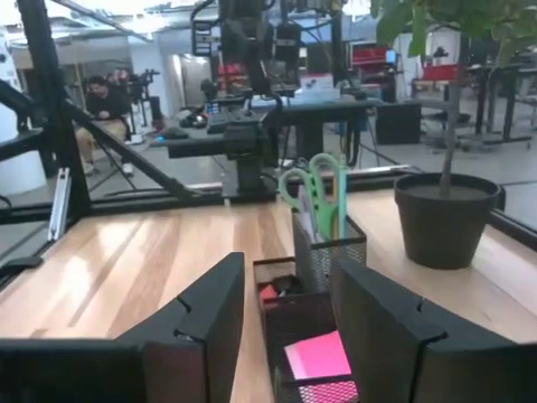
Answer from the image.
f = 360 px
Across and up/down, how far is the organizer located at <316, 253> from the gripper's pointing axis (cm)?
4.5 right; 10.3 down
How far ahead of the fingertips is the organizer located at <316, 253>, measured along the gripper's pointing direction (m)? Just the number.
0.198
